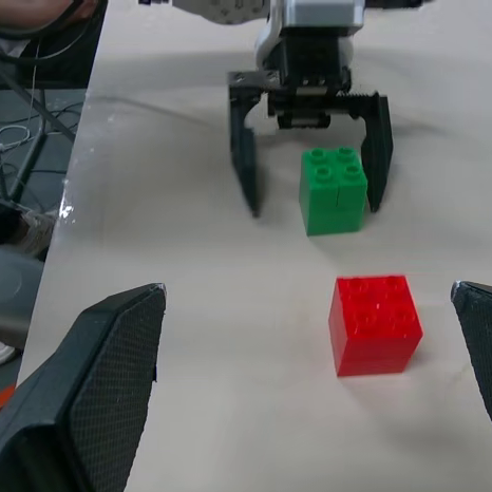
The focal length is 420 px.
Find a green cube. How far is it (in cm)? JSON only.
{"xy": [333, 184], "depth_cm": 21.8}
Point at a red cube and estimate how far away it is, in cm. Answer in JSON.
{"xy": [375, 327], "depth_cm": 16.7}
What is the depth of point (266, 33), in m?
0.25
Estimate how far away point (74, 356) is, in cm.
6.4
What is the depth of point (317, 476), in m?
0.16
